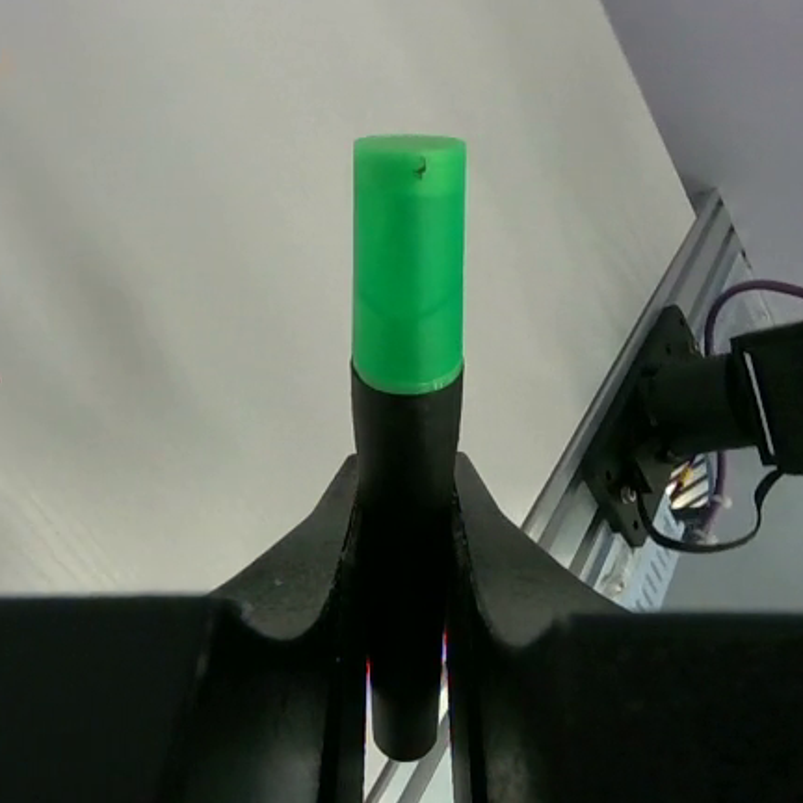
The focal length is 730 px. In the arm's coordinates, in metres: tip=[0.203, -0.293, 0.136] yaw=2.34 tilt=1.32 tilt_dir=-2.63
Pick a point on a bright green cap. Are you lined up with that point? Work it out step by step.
Bright green cap: pixel (409, 179)
Where the gripper would land if lowered vertically: (133, 527)
Error right in the picture ≈ -0.048 m, ignoring height (the point only appears right of the landing spot because of the viewpoint)
Error up in the picture ≈ 0.021 m
Picture right, in the arm's axes = (cos(yaw), sin(yaw)) = (cos(2.34), sin(2.34)) = (-0.696, 0.718)
Picture up, in the arm's axes = (-sin(yaw), cos(yaw)) = (-0.718, -0.696)
Move = error right × picture right + error up × picture up = -0.048 × (-0.696, 0.718) + 0.021 × (-0.718, -0.696) = (0.018, -0.049) m
Target = tip + move = (0.203, -0.293) + (0.018, -0.049) = (0.221, -0.342) m
Distance to move = √(0.018² + (-0.049)²) = 0.052 m
Lined up (within 0.02 m)? 0.052 ≥ 0.02, so no
